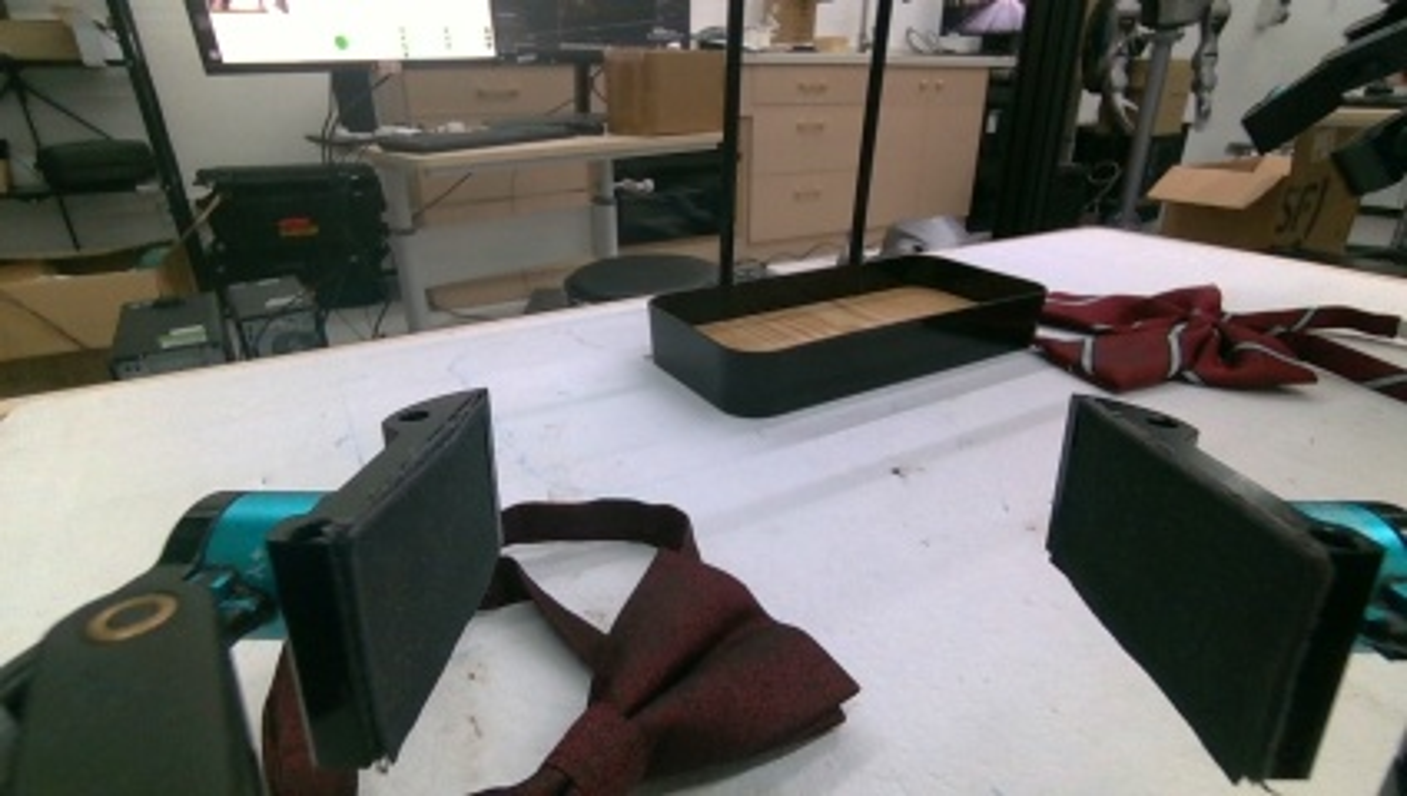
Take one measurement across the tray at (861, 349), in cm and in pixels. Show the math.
True span ≈ 19.6 cm
Opposite edges: (658, 364), (1038, 303)
Span in pixels = √((1038 − 658)² + (364 − 303)²) = 385 px
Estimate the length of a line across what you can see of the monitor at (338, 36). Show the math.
True span ≈ 58.1 cm
Opposite edges: (197, 36), (492, 36)
Span in pixels = 492 − 197 = 295 px
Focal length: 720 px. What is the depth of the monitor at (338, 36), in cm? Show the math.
Depth = focal length × true span / span in pixels = 720 × 58.1 / 295 = 141.8 cm
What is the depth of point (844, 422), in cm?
30.3
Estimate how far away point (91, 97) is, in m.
2.33
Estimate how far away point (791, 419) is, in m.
0.30
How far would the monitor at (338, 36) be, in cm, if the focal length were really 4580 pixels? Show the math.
Depth = focal length × true span / span in pixels = 4580 × 58.1 / 295 = 902.0 cm
